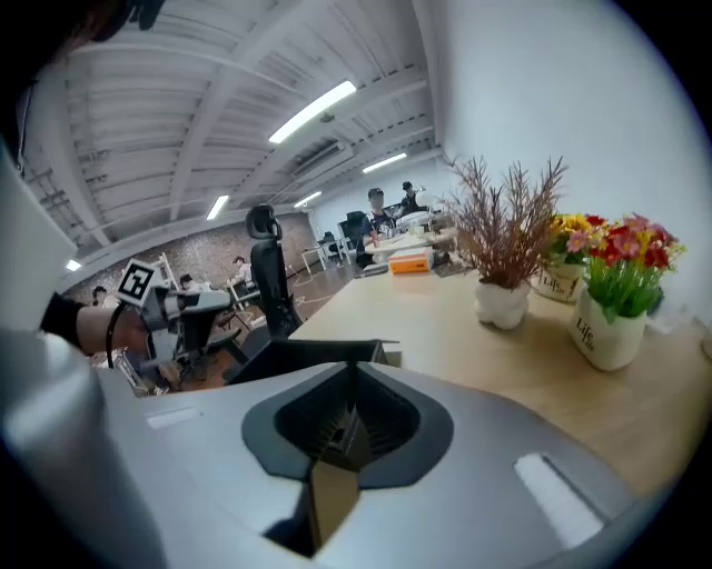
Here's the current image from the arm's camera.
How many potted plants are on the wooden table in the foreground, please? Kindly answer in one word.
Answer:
Three
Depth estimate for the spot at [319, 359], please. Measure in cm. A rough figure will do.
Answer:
About 25 cm.
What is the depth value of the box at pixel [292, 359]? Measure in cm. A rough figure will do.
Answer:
About 27 cm.
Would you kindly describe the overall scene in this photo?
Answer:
This is a wide, fisheye view of a bright indoor workspace with a pale ceiling, long ceiling lights and a brick wall in the distance. A light wooden table with potted plants and an orange and white box stands on the right, and a black office chair is to its left. Several people can be seen at work in the background, and part of a gripper fills the foreground.
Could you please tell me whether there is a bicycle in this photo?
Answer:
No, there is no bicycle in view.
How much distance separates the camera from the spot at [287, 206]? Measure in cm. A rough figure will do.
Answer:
About 514 cm.
